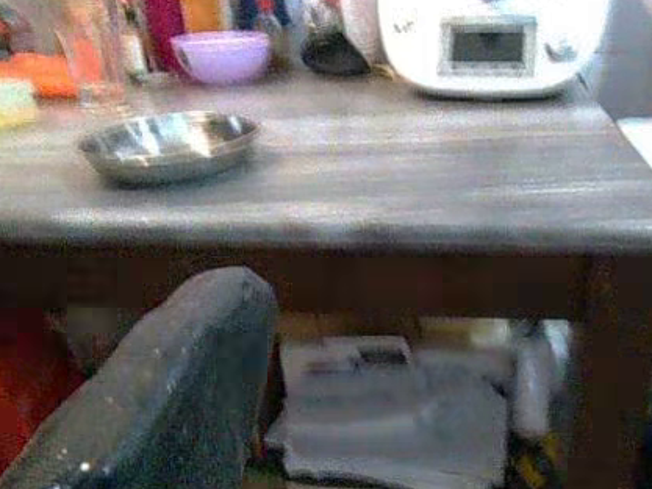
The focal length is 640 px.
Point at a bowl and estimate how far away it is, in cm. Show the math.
Position in the image: (232, 57)
Edge pixels: (177, 57), (269, 57)
Apparent size = 269 - 177 = 92 px
Real size ≈ 12.9 cm
Distance = focal length · real size / apparent size = 640 · 12.9 / 92 = 89.7 cm
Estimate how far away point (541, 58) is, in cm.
76.5
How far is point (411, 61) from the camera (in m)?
0.789
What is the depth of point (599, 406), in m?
0.524
